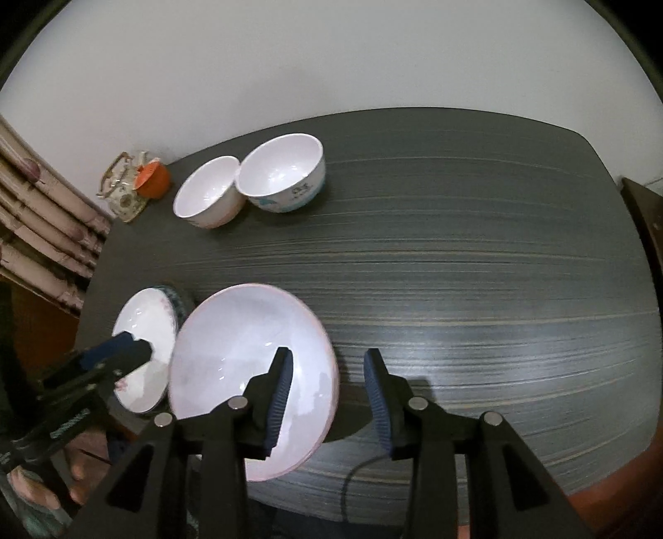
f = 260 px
Q: Of the two, the table at (456, 270) and the spot at pixel (335, 197), which is closest to the camera?
A: table at (456, 270)
Q: How far apart are the table at (456, 270) and the spot at pixel (504, 277) in real space, point to point in millimeters?
A: 54
Q: More than 250 mm between the camera and the spot at pixel (359, 85)?
A: Yes
Q: distance from camera to the spot at pixel (347, 450) in millimeters?
A: 194
Q: what is distance of the spot at pixel (157, 381) to the camera
(Unit: millimeters)
A: 255
Q: From this vantage point, how far off is the spot at pixel (504, 277) in millimeters?
A: 214
Q: Can you tell how far the spot at pixel (341, 396) is from the camera in millimeters?
A: 218
Q: I want to know how far the spot at pixel (382, 465) is from the camera. (Unit: millimeters)
A: 181
